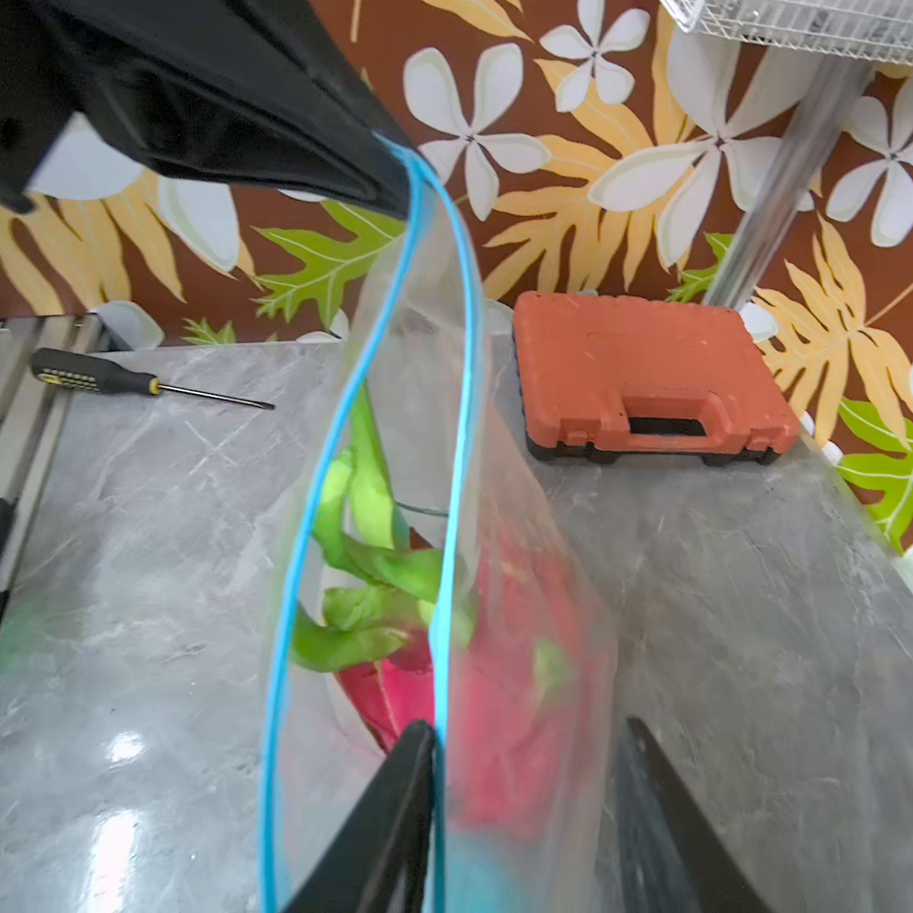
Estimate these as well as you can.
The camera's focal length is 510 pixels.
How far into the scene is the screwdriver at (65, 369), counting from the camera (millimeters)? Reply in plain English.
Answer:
The screwdriver at (65, 369) has a depth from the camera of 433 mm.
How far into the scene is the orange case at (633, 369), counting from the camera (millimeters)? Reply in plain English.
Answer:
The orange case at (633, 369) has a depth from the camera of 505 mm.
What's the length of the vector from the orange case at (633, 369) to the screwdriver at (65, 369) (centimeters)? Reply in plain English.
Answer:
A straight line from the orange case at (633, 369) to the screwdriver at (65, 369) would be 50.3 cm long.
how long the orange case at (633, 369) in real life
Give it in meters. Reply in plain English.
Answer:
Based on the photo, the length of the orange case at (633, 369) is estimated at 0.266 m.
